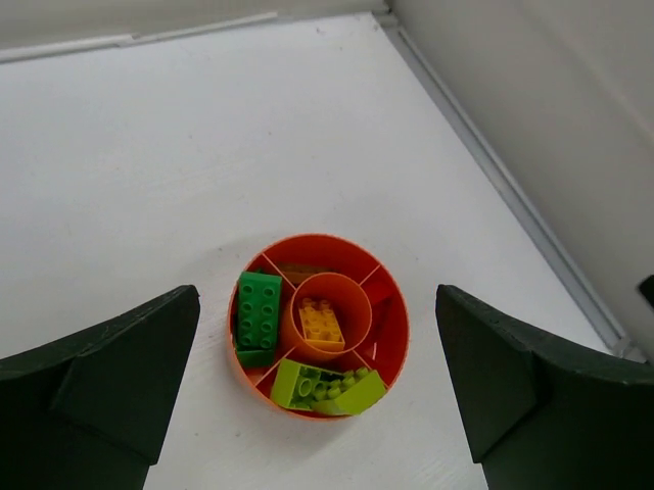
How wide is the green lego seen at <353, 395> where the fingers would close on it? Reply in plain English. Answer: The green lego seen at <353, 395>: about 2.8 cm.
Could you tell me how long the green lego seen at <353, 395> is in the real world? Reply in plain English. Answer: Roughly 5.0 cm at its longest.
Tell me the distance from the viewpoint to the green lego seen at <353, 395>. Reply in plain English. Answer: Approximately 28.4 cm.
